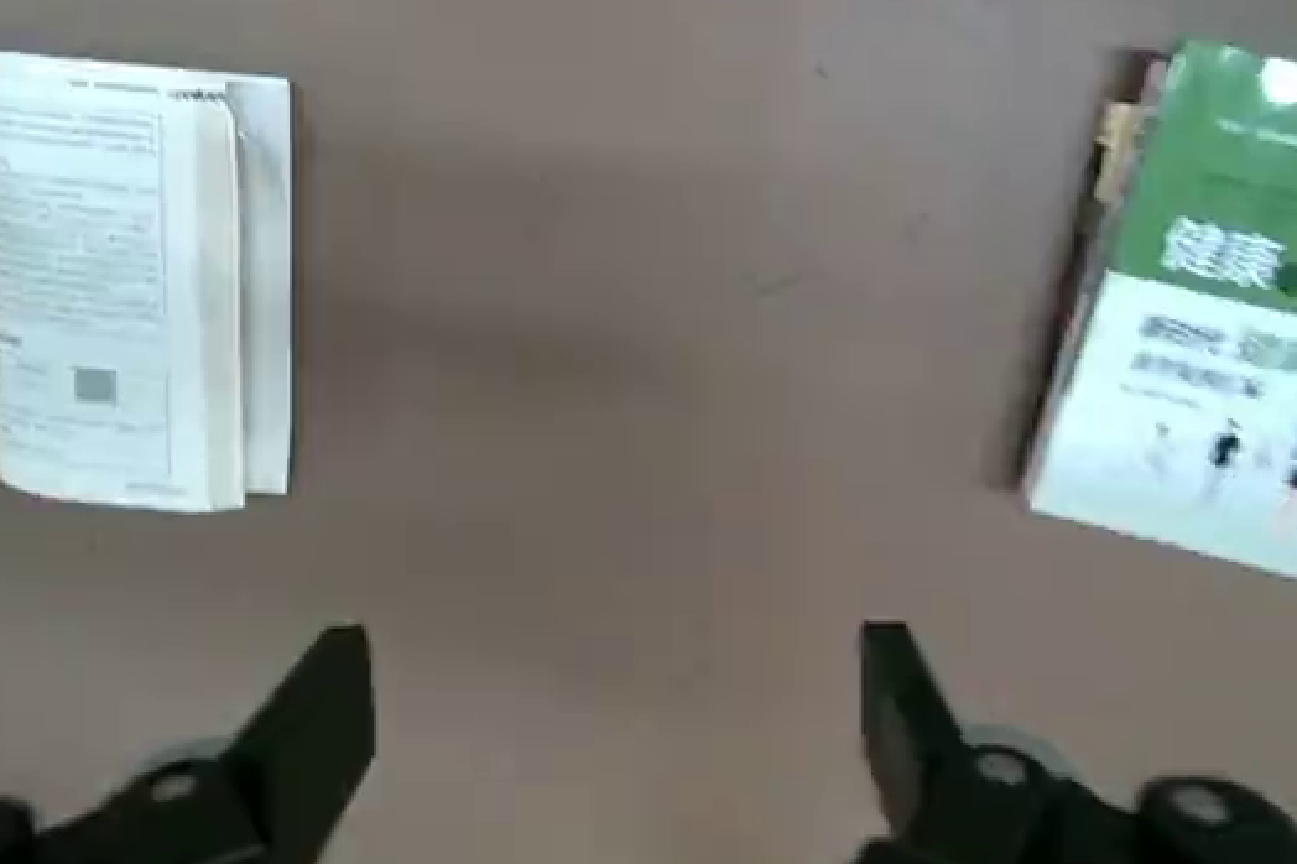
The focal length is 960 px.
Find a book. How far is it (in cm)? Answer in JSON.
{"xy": [87, 214], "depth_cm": 50.7}
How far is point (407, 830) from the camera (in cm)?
60.7
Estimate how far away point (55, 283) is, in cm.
51.9
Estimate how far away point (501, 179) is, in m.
0.516
